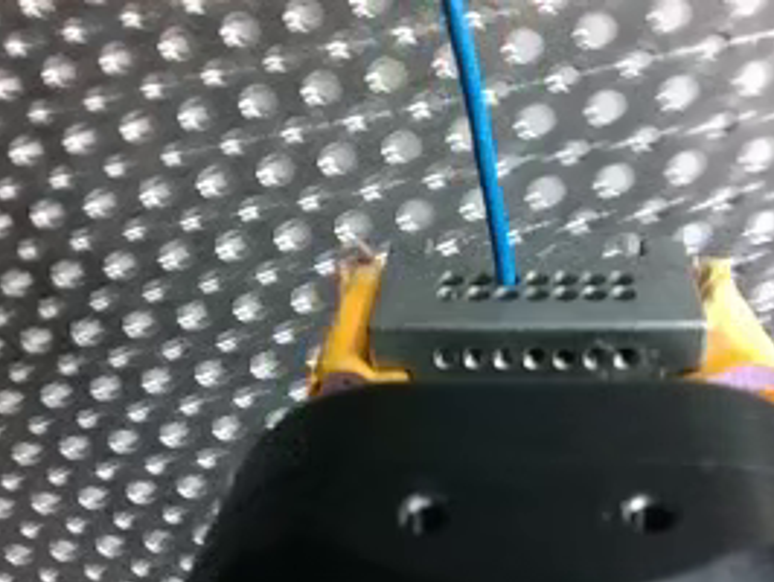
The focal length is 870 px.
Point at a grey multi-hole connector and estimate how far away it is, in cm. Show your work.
Location: (597, 318)
Opposite edges: (376, 309), (702, 309)
Span in the image = 702 - 376 = 326 px
True span ~ 4.3 cm
Distance from the camera = focal length * true span / span in the image = 870 * 4.3 / 326 = 11.5 cm
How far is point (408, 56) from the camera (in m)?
0.248
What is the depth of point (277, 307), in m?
0.280
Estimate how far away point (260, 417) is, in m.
0.296
